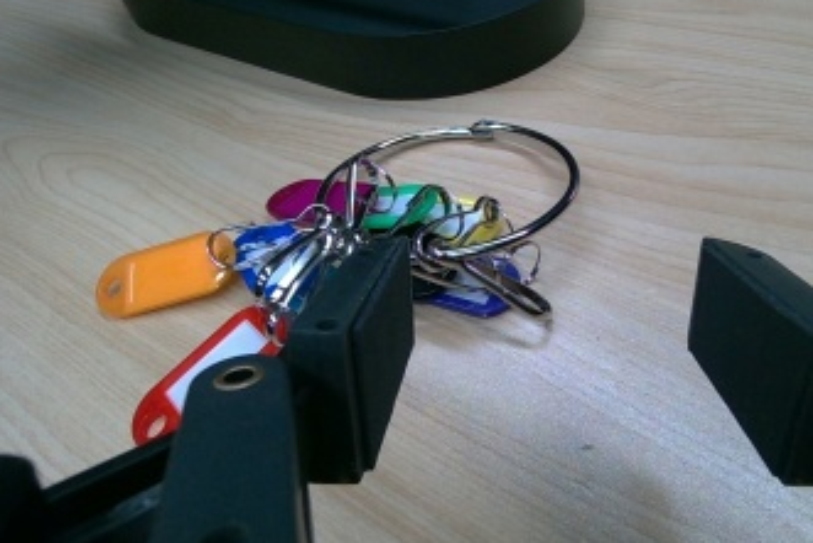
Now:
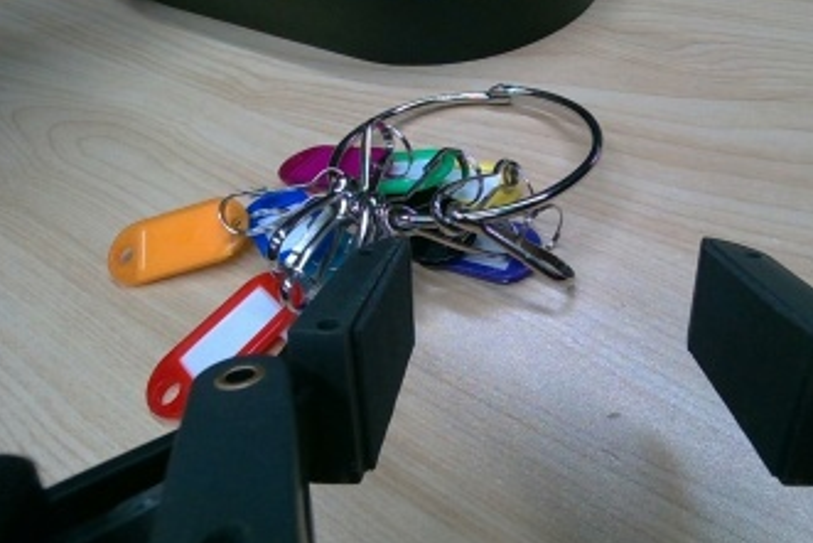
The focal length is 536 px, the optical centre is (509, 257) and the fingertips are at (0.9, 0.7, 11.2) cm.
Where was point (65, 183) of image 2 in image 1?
[55, 214]
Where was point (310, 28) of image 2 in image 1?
[300, 61]
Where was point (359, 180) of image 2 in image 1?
[344, 216]
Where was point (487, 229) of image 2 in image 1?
[467, 266]
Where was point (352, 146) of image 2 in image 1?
[338, 180]
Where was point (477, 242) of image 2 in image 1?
[458, 277]
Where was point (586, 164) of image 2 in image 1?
[565, 199]
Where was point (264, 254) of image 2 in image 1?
[250, 288]
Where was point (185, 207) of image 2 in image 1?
[174, 240]
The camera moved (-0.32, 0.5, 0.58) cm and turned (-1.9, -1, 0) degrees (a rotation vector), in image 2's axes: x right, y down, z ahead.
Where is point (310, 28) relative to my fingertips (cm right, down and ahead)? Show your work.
Same point in image 1: (300, 61)
Lens distortion: small, but the shift is too small to rely on once the turn is undone
Depth ≈ 23.6 cm
Right of the camera = (x - centre x) × depth / focal length = (310 - 509) × 23.6 / 536 = -8.8 cm
Down from the camera = (y - centre y) × depth / focal length = (28 - 257) × 23.6 / 536 = -10.1 cm
From the fingertips = (right, down, depth) - fingertips = (-8.8, -10.1, 23.6) - (0.9, 0.7, 11.2) = (-9.7, -10.8, 12.4) cm
Would closing now pinch that exact spot? no
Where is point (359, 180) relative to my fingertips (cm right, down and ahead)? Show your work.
Same point in image 1: (344, 216)
Lens distortion: small
Corrected for the turn = (344, 216) rotated by (1.9, 1, 0) degrees = (354, 198)
Shift in y = 198 - 180 = 18 px
Pixels from centre = 198 - 257 = -59 px
Depth = (focal length × move down - pixels from centre × move ahead) / shift = (536 × 0.5 - (-59) × 0.58) / 18 = (268 - (-34.22)) / 18 = 302.22 / 18 = 16.8 cm
Right of the camera = (x - centre x) × depth / focal length = (359 - 509) × 16.8 / 536 = -4.7 cm
Down from the camera = (y - centre y) × depth / focal length = (180 - 257) × 16.8 / 536 = -2.4 cm
From the fingertips = (right, down, depth) - fingertips = (-4.7, -2.4, 16.8) - (0.9, 0.7, 11.2) = (-5.6, -3.1, 5.6) cm
Would closing now pinch that exact spot? no
